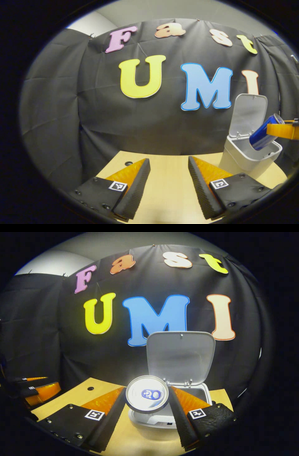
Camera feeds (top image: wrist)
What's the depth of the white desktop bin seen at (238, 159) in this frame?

~187 mm

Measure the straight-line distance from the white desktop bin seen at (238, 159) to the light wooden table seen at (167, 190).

~373 mm

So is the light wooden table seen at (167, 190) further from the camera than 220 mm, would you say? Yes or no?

yes

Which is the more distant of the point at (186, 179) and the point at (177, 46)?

the point at (177, 46)

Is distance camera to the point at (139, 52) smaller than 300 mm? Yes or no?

no

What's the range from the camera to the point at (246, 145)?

~273 mm

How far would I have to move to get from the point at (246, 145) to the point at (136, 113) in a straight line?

~689 mm

